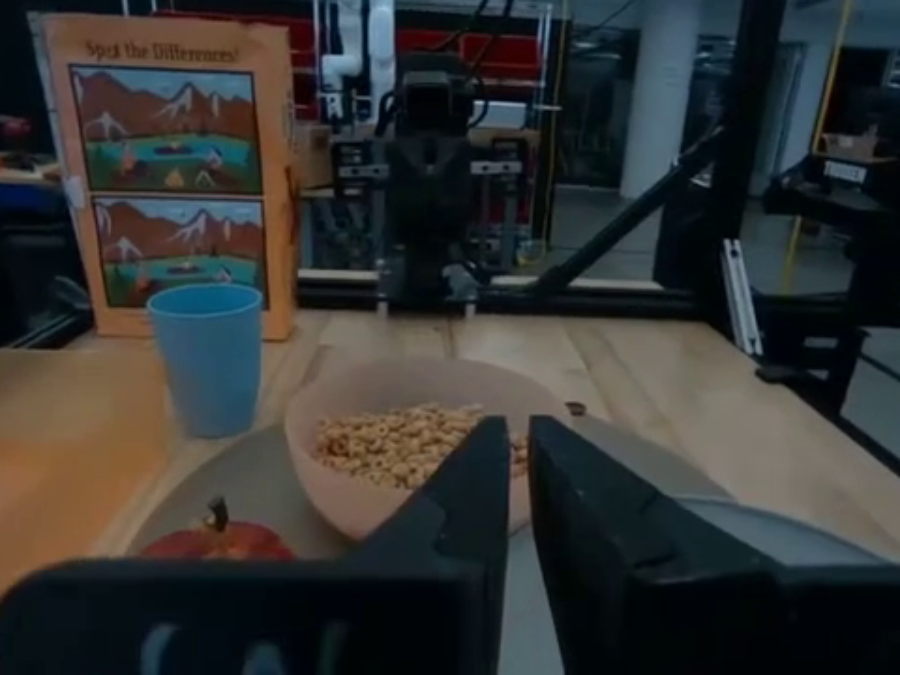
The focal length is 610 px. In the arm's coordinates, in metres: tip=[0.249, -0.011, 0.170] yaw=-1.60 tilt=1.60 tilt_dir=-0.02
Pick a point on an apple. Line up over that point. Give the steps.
Apple: at (225, 540)
Where the gripper would land: below the picture
Error right in the picture ≈ -0.100 m
Error up in the picture ≈ 0.099 m
Picture right, in the arm's axes = (cos(yaw), sin(yaw)) = (cos(-1.60), sin(-1.60)) = (-0.029, -1.000)
Picture up, in the arm's axes = (-sin(yaw), cos(yaw)) = (1.000, -0.029)
Move = error right × picture right + error up × picture up = -0.100 × (-0.029, -1.000) + 0.099 × (1.000, -0.029) = (0.102, 0.097) m
Goal = tip + move = (0.249, -0.011) + (0.102, 0.097) = (0.351, 0.086) m
Length of the move = √(0.102² + 0.097²) = 0.141 m
Lined up before moving (within 0.02 m)? 0.141 ≥ 0.02, so no
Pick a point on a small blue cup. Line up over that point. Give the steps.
Small blue cup: at (225, 368)
Where the gripper would land: below the picture
Error right in the picture ≈ -0.182 m
Error up in the picture ≈ 0.306 m
Picture right, in the arm's axes = (cos(yaw), sin(yaw)) = (cos(-1.60), sin(-1.60)) = (-0.029, -1.000)
Picture up, in the arm's axes = (-sin(yaw), cos(yaw)) = (1.000, -0.029)
Move = error right × picture right + error up × picture up = -0.182 × (-0.029, -1.000) + 0.306 × (1.000, -0.029) = (0.311, 0.173) m
Goal = tip + move = (0.249, -0.011) + (0.311, 0.173) = (0.560, 0.162) m
Length of the move = √(0.311² + 0.173²) = 0.356 m
Lined up before moving (within 0.02 m)? 0.356 ≥ 0.02, so no
